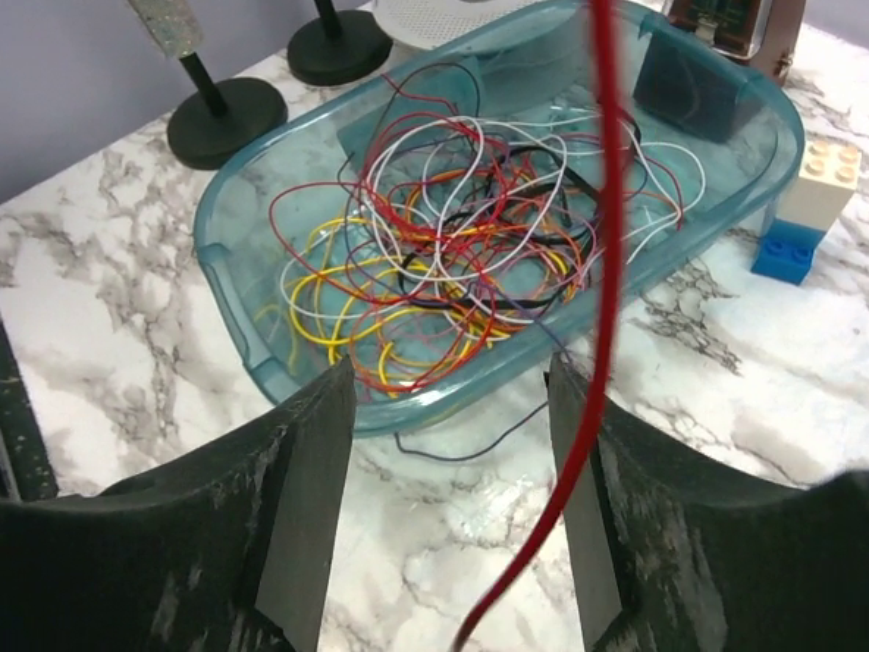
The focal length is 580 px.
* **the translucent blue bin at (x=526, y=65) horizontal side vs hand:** right
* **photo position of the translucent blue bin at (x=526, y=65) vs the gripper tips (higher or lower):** higher
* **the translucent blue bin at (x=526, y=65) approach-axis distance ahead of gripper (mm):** 373
